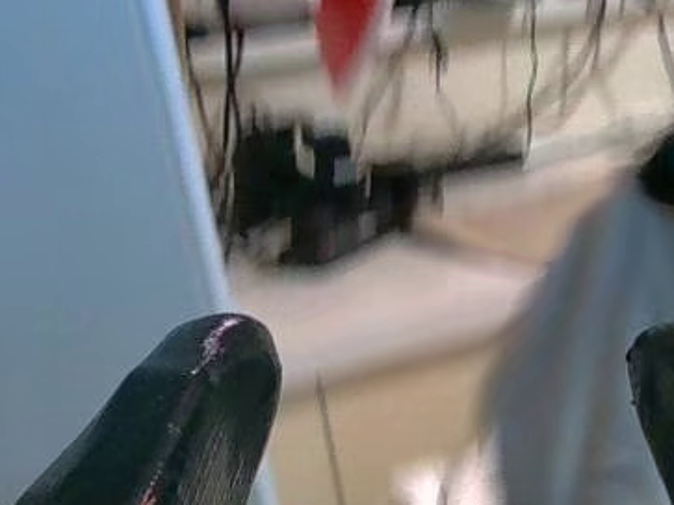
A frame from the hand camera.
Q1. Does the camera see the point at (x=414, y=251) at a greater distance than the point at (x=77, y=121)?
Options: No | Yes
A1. Yes

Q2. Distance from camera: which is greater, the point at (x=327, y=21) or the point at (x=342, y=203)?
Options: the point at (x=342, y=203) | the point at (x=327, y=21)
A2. the point at (x=342, y=203)

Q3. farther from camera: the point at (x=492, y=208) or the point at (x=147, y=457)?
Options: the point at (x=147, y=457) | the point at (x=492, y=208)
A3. the point at (x=492, y=208)

